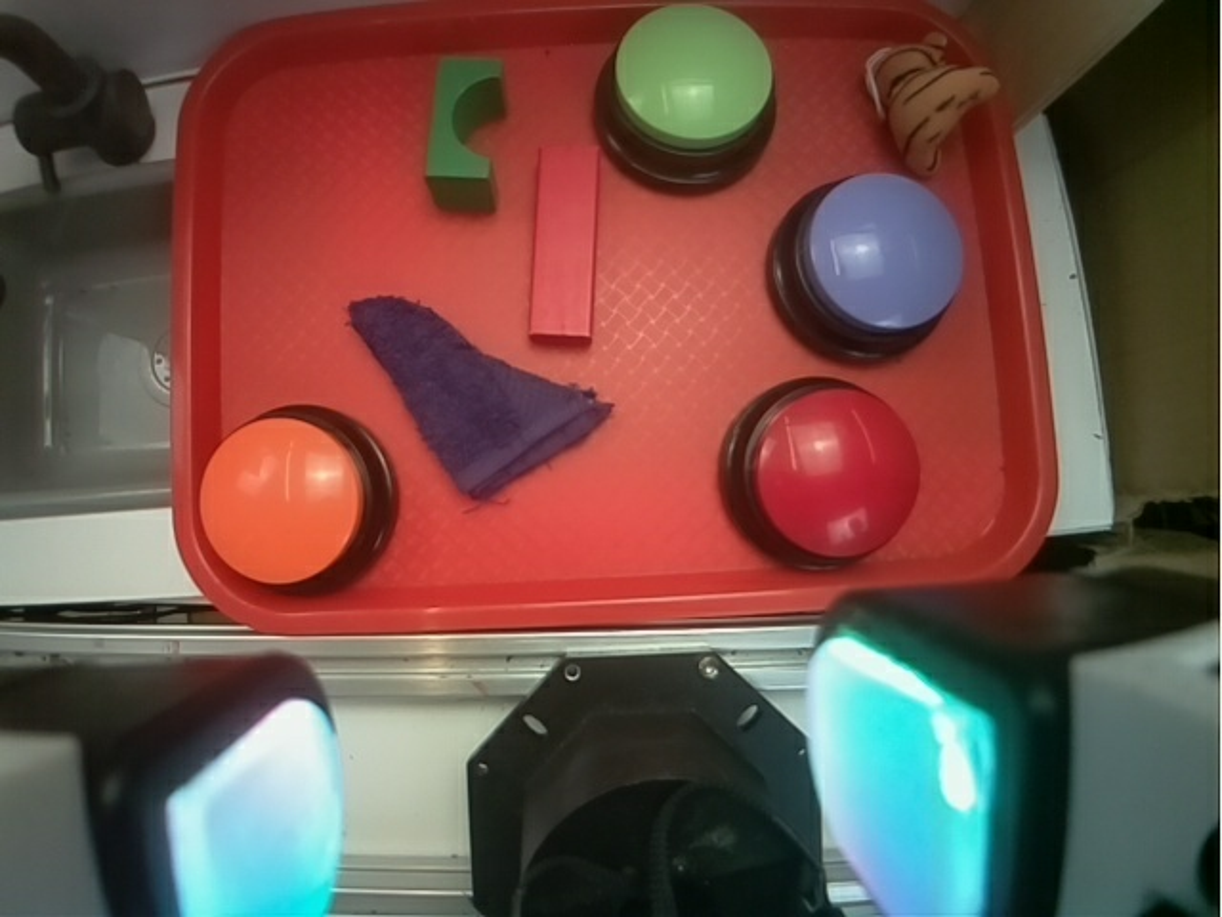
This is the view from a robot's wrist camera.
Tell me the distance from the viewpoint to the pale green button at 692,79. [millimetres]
271 millimetres

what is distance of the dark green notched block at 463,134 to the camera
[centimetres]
29.2 centimetres

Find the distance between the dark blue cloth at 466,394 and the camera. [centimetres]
28.5 centimetres

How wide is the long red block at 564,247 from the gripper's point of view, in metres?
0.027 metres

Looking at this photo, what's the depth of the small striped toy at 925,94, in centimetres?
26.9 centimetres

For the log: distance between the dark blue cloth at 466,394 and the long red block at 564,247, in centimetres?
8.0 centimetres

